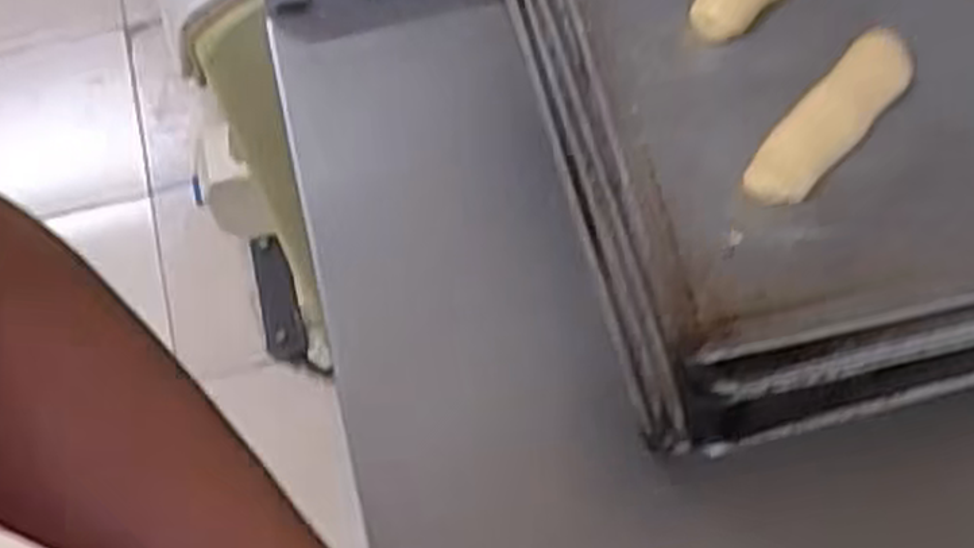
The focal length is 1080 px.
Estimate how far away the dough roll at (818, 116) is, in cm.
43.4
